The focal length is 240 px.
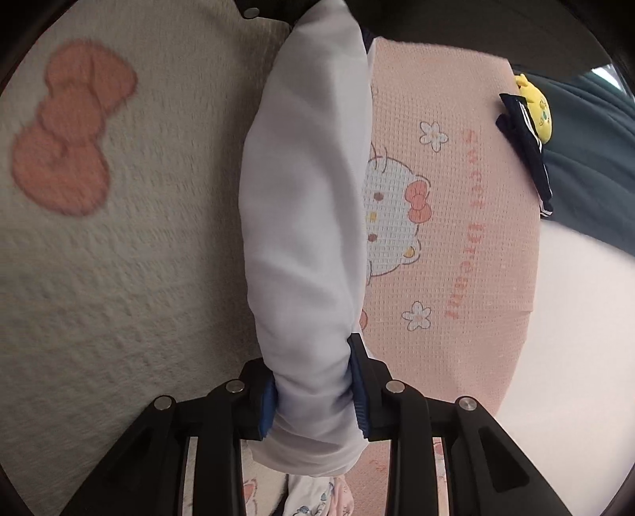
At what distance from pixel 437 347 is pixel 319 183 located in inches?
17.71

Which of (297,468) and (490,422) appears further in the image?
(297,468)

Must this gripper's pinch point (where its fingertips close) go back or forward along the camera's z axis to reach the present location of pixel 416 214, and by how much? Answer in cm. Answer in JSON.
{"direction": "forward", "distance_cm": 23.6}

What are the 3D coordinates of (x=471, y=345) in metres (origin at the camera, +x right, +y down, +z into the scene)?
(0.317, 0.145, 0.413)

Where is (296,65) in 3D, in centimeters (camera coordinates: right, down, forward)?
(-0.7, -7.9, 6.7)

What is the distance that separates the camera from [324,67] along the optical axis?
0.213ft

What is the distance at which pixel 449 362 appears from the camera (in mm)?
427

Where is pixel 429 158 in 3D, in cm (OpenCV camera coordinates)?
(18.5, -19.0, 33.7)

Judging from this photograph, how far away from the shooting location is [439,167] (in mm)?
342

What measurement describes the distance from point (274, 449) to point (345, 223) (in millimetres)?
118

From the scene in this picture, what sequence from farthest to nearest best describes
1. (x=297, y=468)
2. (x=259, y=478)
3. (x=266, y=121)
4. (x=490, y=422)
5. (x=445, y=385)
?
(x=445, y=385)
(x=259, y=478)
(x=297, y=468)
(x=266, y=121)
(x=490, y=422)

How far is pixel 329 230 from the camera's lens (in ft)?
0.297

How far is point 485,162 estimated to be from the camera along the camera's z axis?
0.331 metres

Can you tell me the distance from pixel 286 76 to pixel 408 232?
0.344 meters

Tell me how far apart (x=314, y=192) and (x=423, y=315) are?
15.64 inches

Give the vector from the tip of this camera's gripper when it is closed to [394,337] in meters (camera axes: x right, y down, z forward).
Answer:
(0.145, 0.081, 0.299)

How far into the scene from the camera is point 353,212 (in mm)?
90

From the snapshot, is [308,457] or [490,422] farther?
[308,457]

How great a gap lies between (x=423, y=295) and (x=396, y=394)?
1.214 ft

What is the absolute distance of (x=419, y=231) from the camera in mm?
375

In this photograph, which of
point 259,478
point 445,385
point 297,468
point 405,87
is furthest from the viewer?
point 445,385

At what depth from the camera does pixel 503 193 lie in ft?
1.110

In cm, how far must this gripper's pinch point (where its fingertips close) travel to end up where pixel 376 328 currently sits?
31.8

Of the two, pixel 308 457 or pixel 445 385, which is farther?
pixel 445 385

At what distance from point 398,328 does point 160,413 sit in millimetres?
419

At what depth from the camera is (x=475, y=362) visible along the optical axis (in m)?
0.419

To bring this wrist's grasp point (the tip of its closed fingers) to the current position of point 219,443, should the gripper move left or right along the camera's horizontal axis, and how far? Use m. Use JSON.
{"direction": "left", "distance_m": 0.027}
